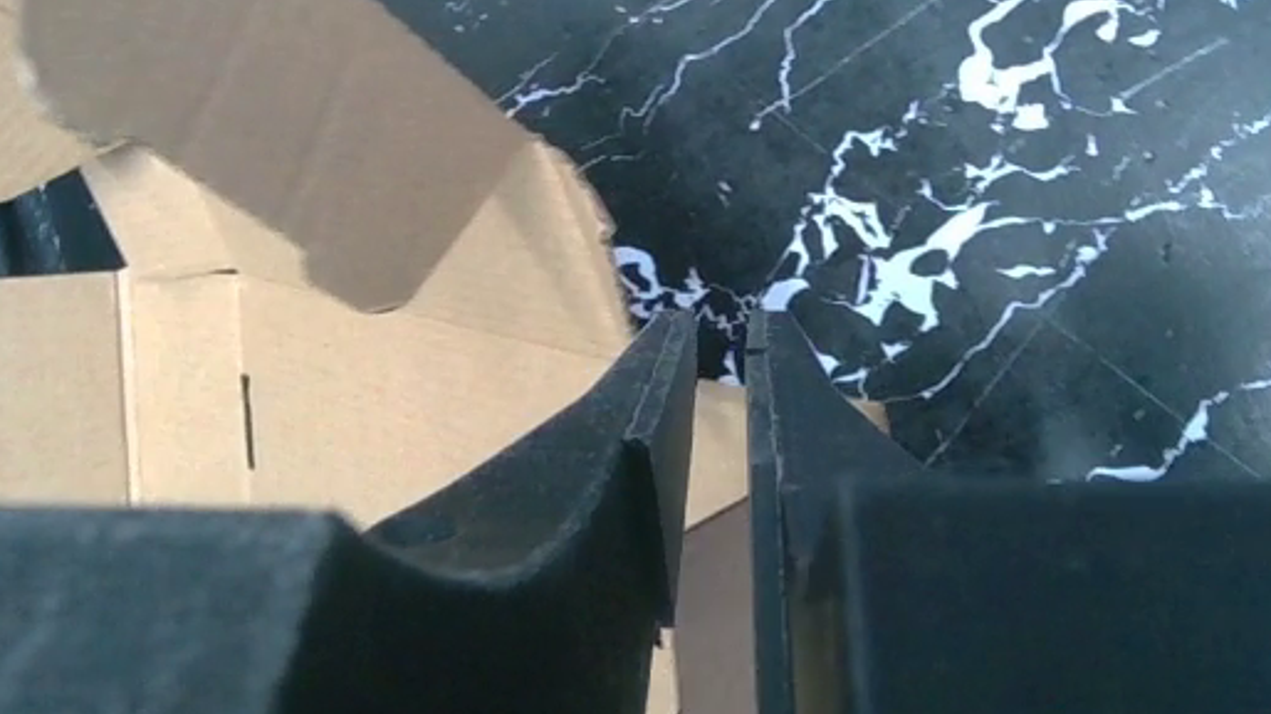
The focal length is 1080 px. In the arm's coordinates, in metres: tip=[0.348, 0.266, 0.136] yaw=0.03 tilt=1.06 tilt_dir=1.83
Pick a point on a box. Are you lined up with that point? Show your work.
Box: at (65, 16)
Spot straight below the gripper: (920, 341)
Error right in the image ~ -0.058 m
Error up in the image ~ 0.037 m
Image right, in the arm's axes = (cos(yaw), sin(yaw)) = (cos(0.03), sin(0.03)) = (1.000, 0.030)
Image up, in the arm's axes = (-sin(yaw), cos(yaw)) = (-0.030, 1.000)
Move = error right * image right + error up * image up = -0.058 * (1.000, 0.030) + 0.037 * (-0.030, 1.000) = (-0.059, 0.035) m
New position = tip + move = (0.348, 0.266) + (-0.059, 0.035) = (0.289, 0.301) m
Length of the move = sqrt((-0.059)**2 + 0.035**2) = 0.069 m
Lined up (within 0.02 m)? 0.069 >= 0.02, so no
